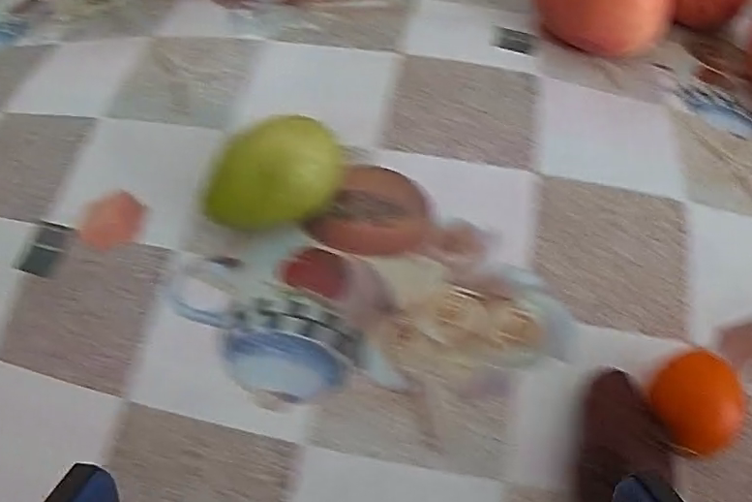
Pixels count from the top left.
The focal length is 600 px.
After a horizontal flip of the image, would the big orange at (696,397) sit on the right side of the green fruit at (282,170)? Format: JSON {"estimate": "no"}
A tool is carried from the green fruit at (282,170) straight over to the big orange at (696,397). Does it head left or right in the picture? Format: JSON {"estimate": "right"}
